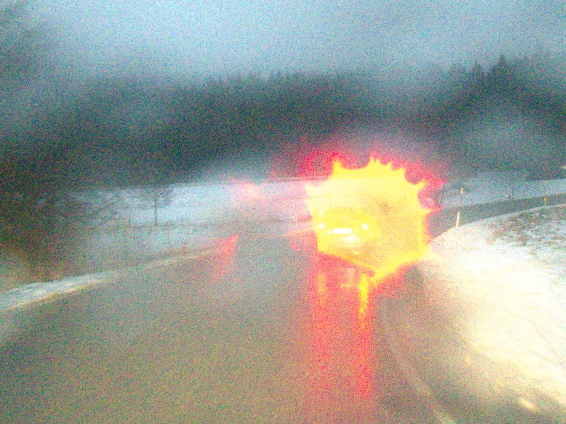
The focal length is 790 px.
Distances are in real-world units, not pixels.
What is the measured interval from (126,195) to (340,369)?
17.9 metres

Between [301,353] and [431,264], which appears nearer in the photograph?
[301,353]

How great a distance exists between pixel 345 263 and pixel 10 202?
911 cm

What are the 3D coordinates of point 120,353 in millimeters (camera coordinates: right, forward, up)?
(-1683, 8278, -1403)

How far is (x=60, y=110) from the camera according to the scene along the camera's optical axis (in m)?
22.4

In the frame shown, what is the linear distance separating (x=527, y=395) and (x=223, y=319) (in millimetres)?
5201

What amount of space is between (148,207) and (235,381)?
18.7 m

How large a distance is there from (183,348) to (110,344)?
877mm

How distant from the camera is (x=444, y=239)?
35426 millimetres

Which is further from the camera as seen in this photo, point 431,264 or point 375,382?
point 431,264

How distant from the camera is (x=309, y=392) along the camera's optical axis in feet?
22.5

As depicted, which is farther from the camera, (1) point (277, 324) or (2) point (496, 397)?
(1) point (277, 324)

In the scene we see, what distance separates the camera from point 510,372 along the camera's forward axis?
789 centimetres

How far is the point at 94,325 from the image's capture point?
34.2 feet

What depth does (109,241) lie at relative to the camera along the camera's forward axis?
22.7 metres

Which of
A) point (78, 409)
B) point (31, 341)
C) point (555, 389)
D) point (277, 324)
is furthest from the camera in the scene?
point (277, 324)

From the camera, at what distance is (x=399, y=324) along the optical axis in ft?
36.2

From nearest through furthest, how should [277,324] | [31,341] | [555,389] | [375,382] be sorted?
[555,389] → [375,382] → [31,341] → [277,324]

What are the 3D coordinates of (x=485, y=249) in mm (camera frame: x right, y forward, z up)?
(6844, 26690, -1217)

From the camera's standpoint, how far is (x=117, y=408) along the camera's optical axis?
6247 mm

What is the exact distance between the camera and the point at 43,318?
35.8 feet

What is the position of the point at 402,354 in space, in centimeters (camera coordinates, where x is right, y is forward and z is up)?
(131, 868, -149)

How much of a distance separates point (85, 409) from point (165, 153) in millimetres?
17852
